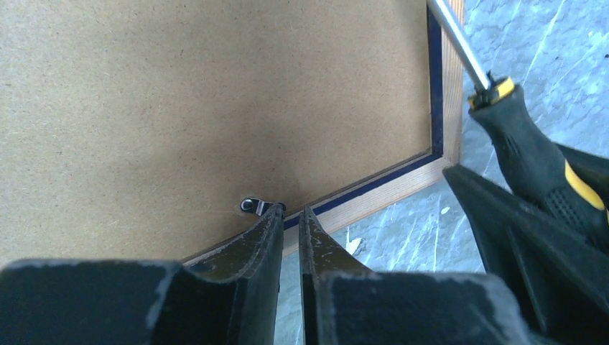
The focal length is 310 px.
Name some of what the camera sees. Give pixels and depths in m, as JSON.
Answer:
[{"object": "black-and-yellow screwdriver", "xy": [525, 154], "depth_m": 0.123}, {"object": "small metal clip", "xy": [251, 206], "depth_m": 0.149}]

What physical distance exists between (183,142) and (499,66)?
20.2 cm

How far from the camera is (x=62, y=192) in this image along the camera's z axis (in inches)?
4.52

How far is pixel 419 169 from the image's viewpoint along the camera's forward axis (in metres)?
0.181

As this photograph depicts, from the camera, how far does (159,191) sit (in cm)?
12.9

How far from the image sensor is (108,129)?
113mm

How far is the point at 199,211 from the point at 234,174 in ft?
0.076

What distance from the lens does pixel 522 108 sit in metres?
0.121

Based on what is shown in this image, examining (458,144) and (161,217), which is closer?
(161,217)

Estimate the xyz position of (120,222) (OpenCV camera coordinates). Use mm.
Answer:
(-76, 20, 128)

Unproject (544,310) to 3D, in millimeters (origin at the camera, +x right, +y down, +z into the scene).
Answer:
(100, 56, 127)

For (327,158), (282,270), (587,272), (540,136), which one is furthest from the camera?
(282,270)

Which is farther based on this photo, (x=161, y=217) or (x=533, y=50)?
(x=533, y=50)

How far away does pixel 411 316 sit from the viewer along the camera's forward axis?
0.031m

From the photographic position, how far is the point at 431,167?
185 millimetres

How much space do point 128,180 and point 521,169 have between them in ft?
0.519

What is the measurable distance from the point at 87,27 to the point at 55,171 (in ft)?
0.170

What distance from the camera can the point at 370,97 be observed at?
0.155 metres
